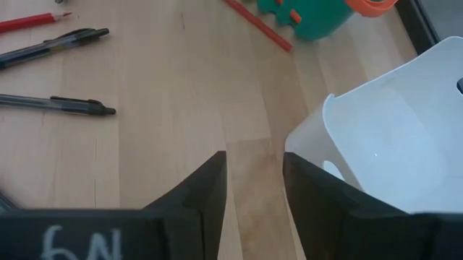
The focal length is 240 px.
Query: If the red pencil @ (47, 18) slides right in the image, does the sideways gap between it and the orange stick @ (277, 36) get smaller?
Result: yes
Query: Which edge of the photo, left or right, is the white bin @ (383, 130) nearer to?
Result: right
Query: If a vertical line through the gripper splits the frame and I delete the piece lacking the red pencil @ (47, 18), is it the left or right piece that gets deleted?
Result: right
